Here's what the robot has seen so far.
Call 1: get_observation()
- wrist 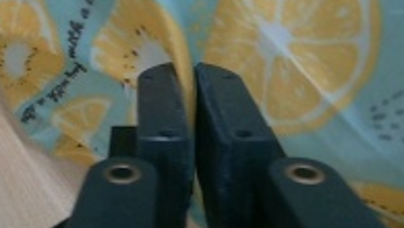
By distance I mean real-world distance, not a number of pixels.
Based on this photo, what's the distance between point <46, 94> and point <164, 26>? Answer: 7.1 cm.
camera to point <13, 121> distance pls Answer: 19.5 cm.
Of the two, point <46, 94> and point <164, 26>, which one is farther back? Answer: Point <46, 94>.
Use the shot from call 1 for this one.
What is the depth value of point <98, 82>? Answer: 15.2 cm.
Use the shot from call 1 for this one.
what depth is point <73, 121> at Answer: 16.6 cm.
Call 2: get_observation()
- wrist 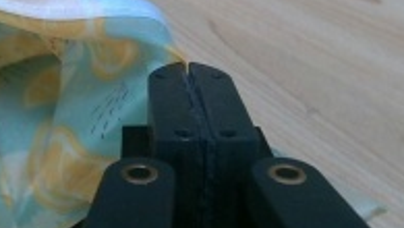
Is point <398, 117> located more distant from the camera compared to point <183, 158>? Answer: Yes.
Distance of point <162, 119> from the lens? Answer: 8.5 cm.
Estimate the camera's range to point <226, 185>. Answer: 8.2 cm.
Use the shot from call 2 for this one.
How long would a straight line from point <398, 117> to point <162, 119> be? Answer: 12.9 cm.
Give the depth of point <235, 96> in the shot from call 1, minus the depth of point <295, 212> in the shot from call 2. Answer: 2.8 cm.
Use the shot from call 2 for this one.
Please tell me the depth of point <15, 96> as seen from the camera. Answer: 18.2 cm.
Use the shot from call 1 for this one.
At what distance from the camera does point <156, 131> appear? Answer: 8.0 cm.
